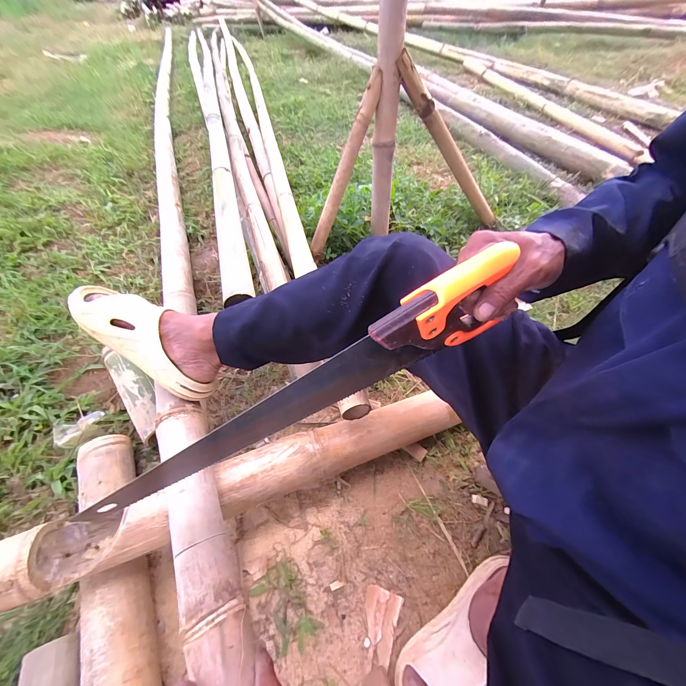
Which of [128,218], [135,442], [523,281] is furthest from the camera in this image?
[128,218]

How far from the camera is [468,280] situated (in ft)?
0.84

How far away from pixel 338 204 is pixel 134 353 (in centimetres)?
58.7

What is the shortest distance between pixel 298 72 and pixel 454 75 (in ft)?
3.25

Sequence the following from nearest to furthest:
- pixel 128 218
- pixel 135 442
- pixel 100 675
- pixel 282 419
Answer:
pixel 282 419 → pixel 100 675 → pixel 135 442 → pixel 128 218

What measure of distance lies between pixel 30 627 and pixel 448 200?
4.718 ft

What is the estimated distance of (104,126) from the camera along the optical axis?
1.58 metres

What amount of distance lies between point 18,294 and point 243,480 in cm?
91.0

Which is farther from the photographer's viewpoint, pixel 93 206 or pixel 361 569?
pixel 93 206

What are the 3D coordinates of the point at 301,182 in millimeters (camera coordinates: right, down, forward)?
(-158, -618, 1117)

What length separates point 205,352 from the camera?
1.557 ft

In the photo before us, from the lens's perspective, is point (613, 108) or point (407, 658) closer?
point (407, 658)

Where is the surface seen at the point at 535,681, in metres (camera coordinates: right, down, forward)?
(0.174, 0.307, 0.263)

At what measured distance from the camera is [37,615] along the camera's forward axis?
17.83 inches

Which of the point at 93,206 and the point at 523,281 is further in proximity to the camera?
the point at 93,206

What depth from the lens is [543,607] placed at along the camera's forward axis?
11.32 inches

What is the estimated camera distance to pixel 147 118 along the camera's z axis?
1.74 metres

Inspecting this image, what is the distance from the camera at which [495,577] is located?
0.45m

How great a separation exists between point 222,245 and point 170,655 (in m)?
0.74

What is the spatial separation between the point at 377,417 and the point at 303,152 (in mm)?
1258

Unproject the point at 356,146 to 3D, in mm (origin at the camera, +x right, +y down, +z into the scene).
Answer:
(33, -475, 702)

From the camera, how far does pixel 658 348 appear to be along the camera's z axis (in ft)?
0.61

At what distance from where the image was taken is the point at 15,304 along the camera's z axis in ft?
2.65
